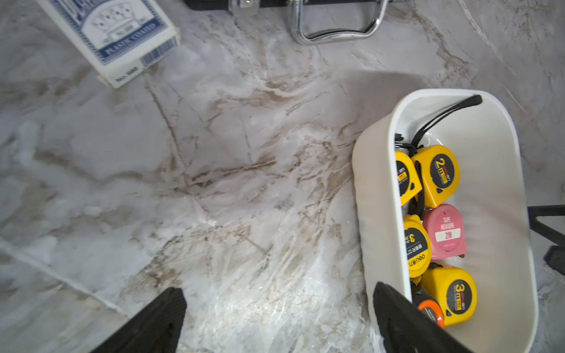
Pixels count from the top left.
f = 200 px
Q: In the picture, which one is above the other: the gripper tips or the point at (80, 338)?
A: The gripper tips.
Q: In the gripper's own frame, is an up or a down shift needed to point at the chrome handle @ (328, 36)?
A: Up.
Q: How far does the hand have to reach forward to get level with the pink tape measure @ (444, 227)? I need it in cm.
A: 11.1 cm.
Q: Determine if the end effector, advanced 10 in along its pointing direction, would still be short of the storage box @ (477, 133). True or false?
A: False.
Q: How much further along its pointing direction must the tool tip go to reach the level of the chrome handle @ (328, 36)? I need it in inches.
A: 7.4 in.
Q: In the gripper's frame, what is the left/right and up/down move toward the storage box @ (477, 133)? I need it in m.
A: Right: 0.221 m / up: 0.036 m.
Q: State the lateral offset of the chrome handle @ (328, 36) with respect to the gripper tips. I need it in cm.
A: Right: 5.2 cm.
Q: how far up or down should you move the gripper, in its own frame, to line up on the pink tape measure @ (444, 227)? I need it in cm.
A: Down: 5.0 cm.
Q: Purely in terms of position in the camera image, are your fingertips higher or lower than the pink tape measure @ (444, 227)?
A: Lower.
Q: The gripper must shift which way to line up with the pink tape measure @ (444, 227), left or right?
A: Right.
